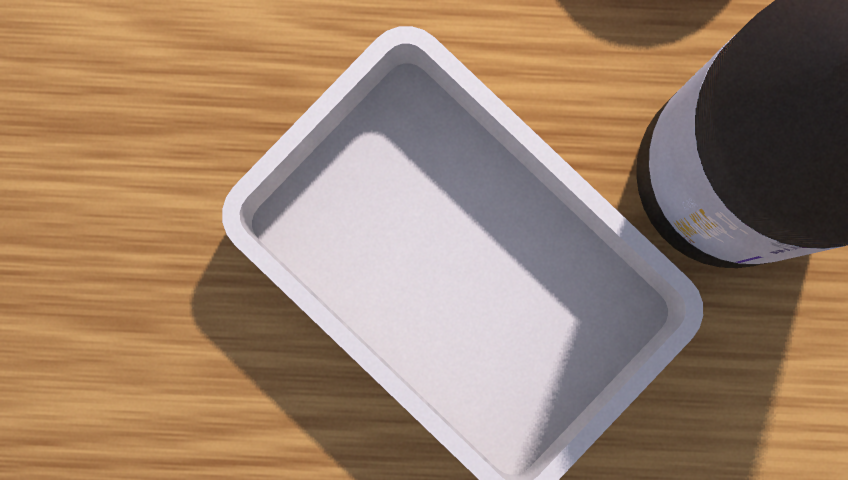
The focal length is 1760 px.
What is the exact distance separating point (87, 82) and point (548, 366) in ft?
0.701

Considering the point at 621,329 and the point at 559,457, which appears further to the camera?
the point at 621,329

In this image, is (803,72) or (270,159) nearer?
(803,72)

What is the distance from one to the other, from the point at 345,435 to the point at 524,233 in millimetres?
106

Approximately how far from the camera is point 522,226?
68.9 cm

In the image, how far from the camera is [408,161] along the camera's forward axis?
0.691m

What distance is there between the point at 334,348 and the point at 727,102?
0.782ft

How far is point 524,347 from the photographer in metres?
0.686

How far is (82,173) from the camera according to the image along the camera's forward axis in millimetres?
693

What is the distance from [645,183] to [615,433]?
0.326 ft

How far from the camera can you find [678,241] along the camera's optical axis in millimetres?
669

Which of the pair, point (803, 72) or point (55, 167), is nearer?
point (803, 72)

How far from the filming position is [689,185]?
1.890 feet

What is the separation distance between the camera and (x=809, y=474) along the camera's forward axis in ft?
2.253

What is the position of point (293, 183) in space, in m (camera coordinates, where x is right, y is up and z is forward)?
(-0.051, 0.022, 0.690)

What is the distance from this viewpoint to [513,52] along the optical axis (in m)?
0.696

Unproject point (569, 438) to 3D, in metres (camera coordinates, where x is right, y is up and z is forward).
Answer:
(0.054, -0.073, 0.649)

